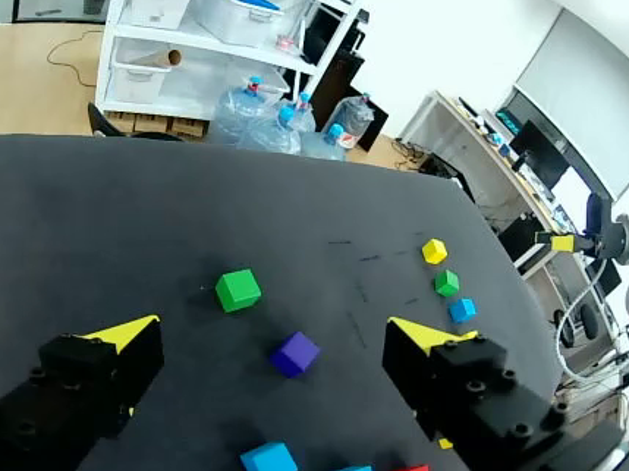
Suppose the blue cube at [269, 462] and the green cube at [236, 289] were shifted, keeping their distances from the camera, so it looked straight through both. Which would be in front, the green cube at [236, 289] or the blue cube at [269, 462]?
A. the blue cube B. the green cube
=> A.
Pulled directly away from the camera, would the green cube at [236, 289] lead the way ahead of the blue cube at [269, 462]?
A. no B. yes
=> B.
